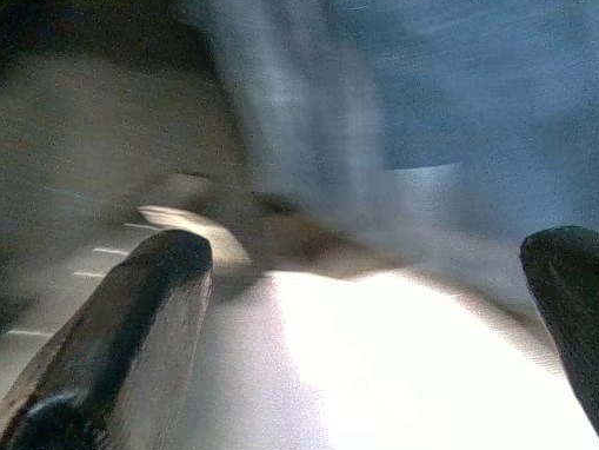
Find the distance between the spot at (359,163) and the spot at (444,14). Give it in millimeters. ~116 millimetres
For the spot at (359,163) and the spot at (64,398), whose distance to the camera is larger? the spot at (359,163)
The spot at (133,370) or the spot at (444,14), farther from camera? the spot at (444,14)
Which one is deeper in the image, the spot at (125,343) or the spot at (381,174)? the spot at (381,174)
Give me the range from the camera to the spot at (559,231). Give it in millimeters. ~91 millimetres
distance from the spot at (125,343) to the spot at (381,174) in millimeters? ~216 millimetres
